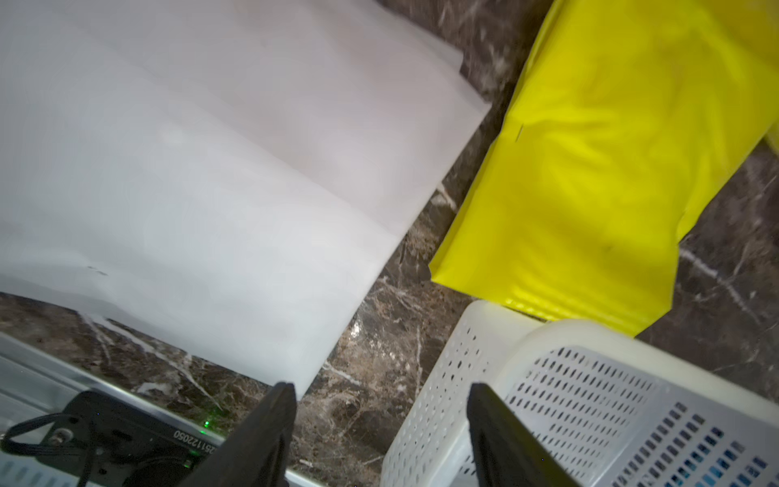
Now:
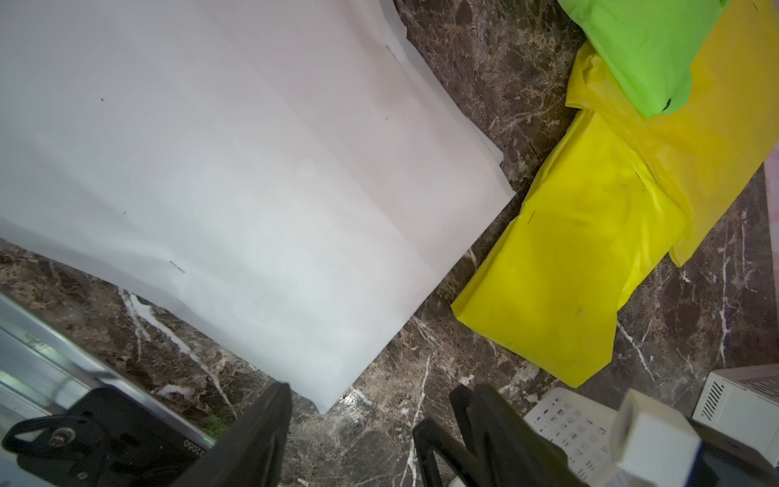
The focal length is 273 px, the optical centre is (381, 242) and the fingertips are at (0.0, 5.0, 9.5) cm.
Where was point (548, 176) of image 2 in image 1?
[535, 67]
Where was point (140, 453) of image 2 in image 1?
[136, 445]
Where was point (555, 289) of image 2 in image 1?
[568, 224]
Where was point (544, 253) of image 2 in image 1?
[543, 178]
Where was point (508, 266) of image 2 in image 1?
[492, 205]
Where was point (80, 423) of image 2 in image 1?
[72, 423]
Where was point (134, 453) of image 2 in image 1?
[130, 446]
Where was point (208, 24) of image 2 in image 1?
out of view
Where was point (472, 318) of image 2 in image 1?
[454, 278]
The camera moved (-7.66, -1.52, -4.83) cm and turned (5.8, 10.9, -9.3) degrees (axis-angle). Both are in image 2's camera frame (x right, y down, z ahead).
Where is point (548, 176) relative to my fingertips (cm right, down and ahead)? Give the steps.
In image 1: (535, 67)
Lens distortion: small
With the camera's turn undone = (535, 67) rotated by (-5.8, -10.9, 9.3) degrees = (487, 136)
Parallax in x = 487 - 548 = -61 px
Pixels from centre = 487 - 381 = 106 px
Depth = (focal length * move right - pixels from centre * move ahead) / parallax = (273 * (-7.66) - 106 * (-4.83)) / (-61) = (-2091.18 - (-511.98)) / (-61) = -1579.2 / (-61) = 25.9 cm
Right of the camera: about 15.9 cm
Down from the camera: about -5.9 cm
From the fingertips = (right, down, depth) - fingertips = (15.9, -5.9, 25.9) - (0.0, 5.0, 9.5) = (15.9, -10.9, 16.4) cm
Between the fingers? no
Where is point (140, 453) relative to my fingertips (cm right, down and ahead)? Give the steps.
In image 1: (136, 445)
Lens distortion: small
With the camera's turn undone = (136, 445) rotated by (-5.8, -10.9, 9.3) degrees = (-60, 490)
Parallax in x = -60 - 140 = -200 px
Pixels from centre = -60 - 381 = -441 px
Depth = (focal length * move right - pixels from centre * move ahead) / parallax = (273 * (-7.66) - (-441) * (-4.83)) / (-200) = (-2091.18 - 2130.03) / (-200) = -4221.21 / (-200) = 21.1 cm
Right of the camera: about -18.7 cm
Down from the camera: about 15.3 cm
From the fingertips = (right, down, depth) - fingertips = (-18.7, 15.3, 21.1) - (0.0, 5.0, 9.5) = (-18.7, 10.3, 11.6) cm
Between the fingers? no
